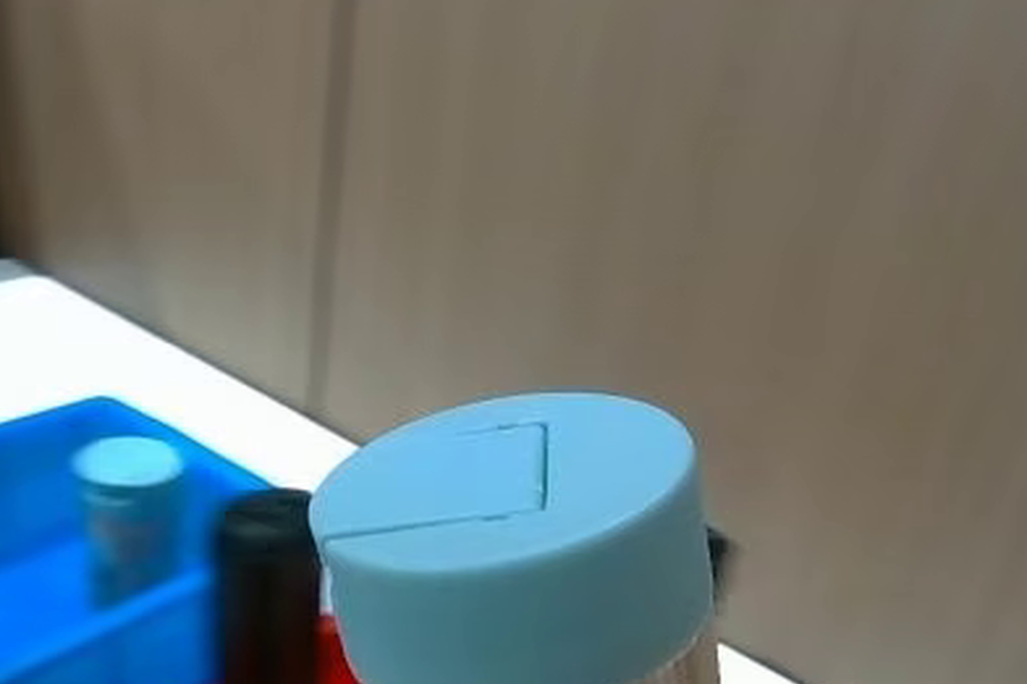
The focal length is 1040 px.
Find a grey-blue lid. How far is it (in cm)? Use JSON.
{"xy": [512, 546], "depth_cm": 10.5}
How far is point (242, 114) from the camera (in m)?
0.689
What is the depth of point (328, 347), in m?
0.717
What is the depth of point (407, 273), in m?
0.655
